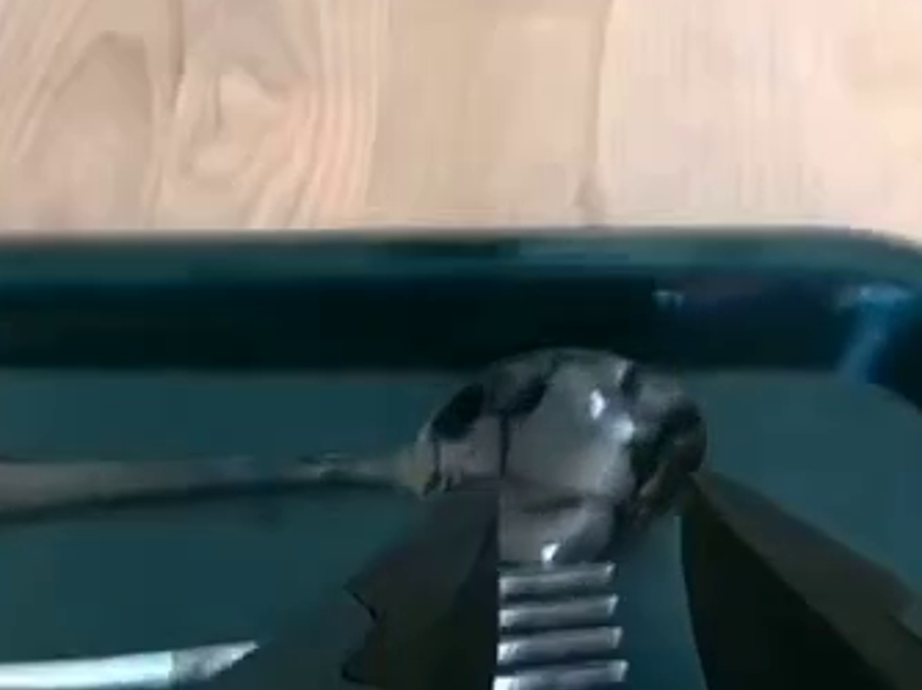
Guess how far the spoon is from the lens.
=> 0.153 m
